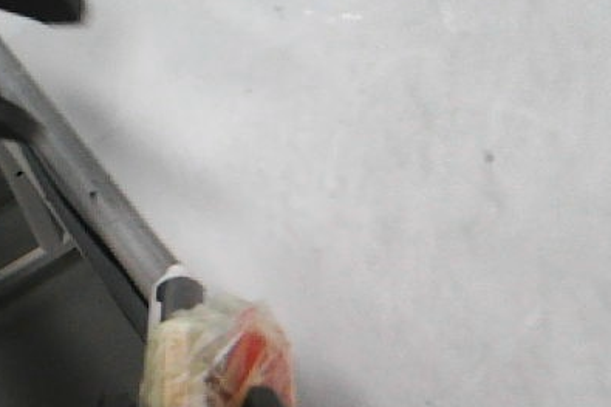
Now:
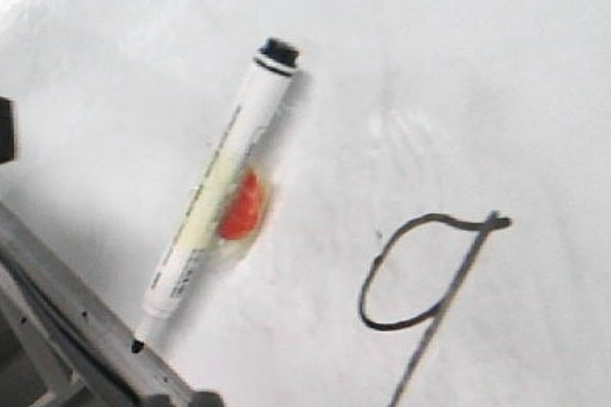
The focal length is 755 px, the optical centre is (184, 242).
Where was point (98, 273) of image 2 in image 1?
[115, 149]
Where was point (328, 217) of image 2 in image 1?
[423, 125]
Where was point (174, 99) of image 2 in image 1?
out of view
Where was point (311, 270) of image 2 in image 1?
[388, 188]
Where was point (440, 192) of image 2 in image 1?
[588, 115]
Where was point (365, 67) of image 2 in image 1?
out of view
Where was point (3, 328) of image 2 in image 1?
out of view
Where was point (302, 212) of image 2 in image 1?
[387, 114]
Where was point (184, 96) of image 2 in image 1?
out of view
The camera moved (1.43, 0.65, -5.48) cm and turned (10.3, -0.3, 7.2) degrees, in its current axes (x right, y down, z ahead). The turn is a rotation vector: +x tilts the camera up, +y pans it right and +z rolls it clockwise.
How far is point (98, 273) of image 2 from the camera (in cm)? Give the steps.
In image 1: (115, 149)
Lens distortion: small
Corrected for the turn = (115, 149) rotated by (-10.3, 0.3, -7.2) degrees = (117, 294)
Parallax in y = 294 − 273 = 21 px
Pixels from centre = 294 − 242 = 52 px
Depth = (focal length × move down − pixels from centre × move ahead) / parallax = (755 × 0.65 − 52 × (-5.48)) / 21 = (490.75 − (-284.96)) / 21 = 775.71 / 21 = 36.9 cm
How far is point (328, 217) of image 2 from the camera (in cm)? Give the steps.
In image 1: (423, 125)
Lens distortion: small
Corrected for the turn = (423, 125) rotated by (-10.3, 0.3, -7.2) degrees = (416, 232)
Parallax in x = 416 − 328 = 88 px
Pixels from centre = 416 − 184 = 232 px
Depth = (focal length × move right − pixels from centre × move ahead) / parallax = (755 × 1.43 − 232 × (-5.48)) / 88 = (1079.65 − (-1271.36)) / 88 = 2351.01 / 88 = 26.7 cm
